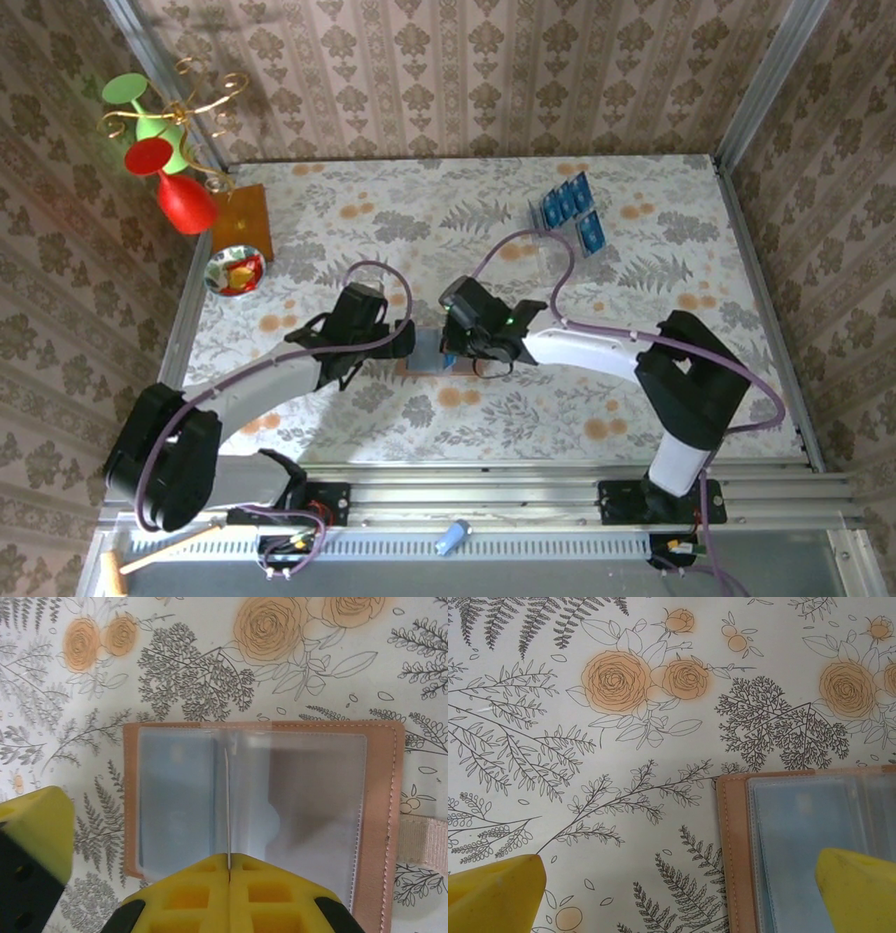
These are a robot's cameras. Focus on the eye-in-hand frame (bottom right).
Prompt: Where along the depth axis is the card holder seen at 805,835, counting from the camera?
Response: Looks like 15.4 centimeters.

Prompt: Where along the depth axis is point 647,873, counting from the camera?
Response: Looks like 14.2 centimeters.

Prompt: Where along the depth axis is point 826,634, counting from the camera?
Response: Looks like 18.2 centimeters.

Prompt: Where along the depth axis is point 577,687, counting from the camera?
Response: Looks like 15.7 centimeters.

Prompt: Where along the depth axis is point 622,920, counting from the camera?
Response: Looks like 13.7 centimeters.

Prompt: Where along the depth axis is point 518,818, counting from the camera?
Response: Looks like 14.1 centimeters.

